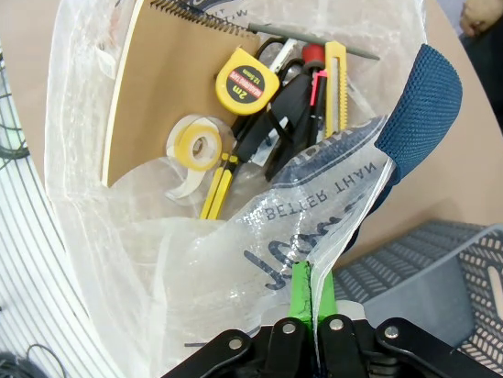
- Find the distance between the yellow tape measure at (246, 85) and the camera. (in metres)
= 0.316
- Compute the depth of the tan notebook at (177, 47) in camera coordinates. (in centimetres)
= 23.2
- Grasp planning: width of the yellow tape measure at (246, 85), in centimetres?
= 5.7
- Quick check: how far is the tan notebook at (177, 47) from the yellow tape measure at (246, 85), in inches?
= 3.8
